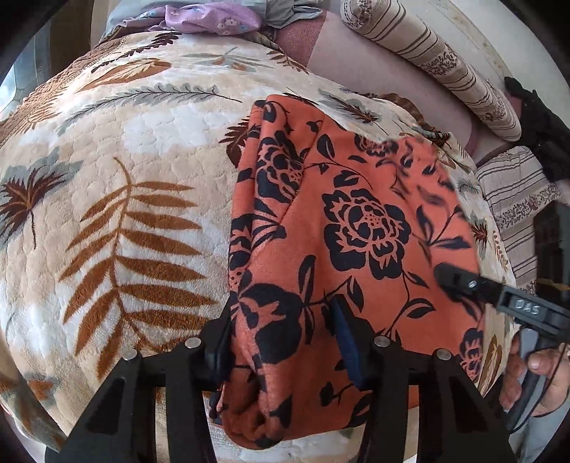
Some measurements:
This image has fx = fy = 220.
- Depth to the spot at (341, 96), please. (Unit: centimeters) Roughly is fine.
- 38 centimeters
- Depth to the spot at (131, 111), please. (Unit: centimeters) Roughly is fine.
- 17 centimeters
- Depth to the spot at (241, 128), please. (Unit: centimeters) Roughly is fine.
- 21 centimeters
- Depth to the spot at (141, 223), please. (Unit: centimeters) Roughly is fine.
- 12 centimeters
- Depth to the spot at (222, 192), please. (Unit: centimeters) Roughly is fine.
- 16 centimeters
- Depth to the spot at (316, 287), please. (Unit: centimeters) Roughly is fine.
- 10 centimeters
